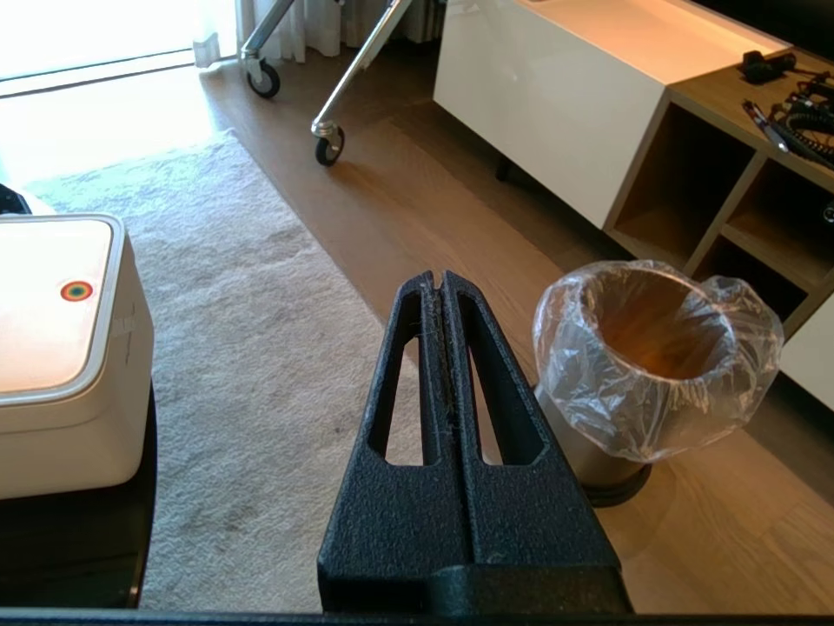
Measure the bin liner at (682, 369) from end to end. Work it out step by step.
Actual size: about 27.7 cm
Endpoints: (535, 337), (768, 388)
Size in pixels = sqrt((768 - 535)^2 + (388 - 337)^2) = 239 px
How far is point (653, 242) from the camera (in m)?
1.093
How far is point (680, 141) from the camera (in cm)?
100.7
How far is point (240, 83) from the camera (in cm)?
167.4
